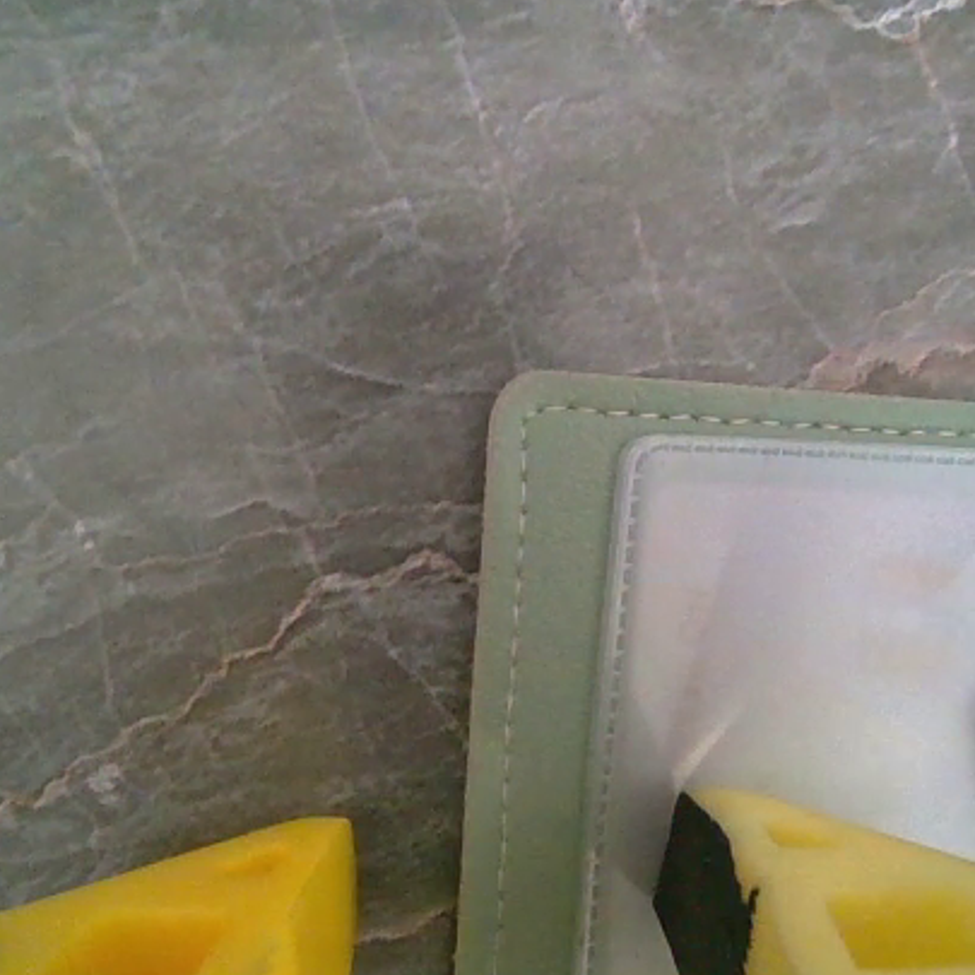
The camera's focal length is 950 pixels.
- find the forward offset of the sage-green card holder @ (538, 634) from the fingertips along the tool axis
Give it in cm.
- 0.9 cm
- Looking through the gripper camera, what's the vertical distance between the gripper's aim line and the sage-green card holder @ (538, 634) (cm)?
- up by 1.8 cm
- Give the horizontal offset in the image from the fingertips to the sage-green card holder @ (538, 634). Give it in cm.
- right by 0.2 cm
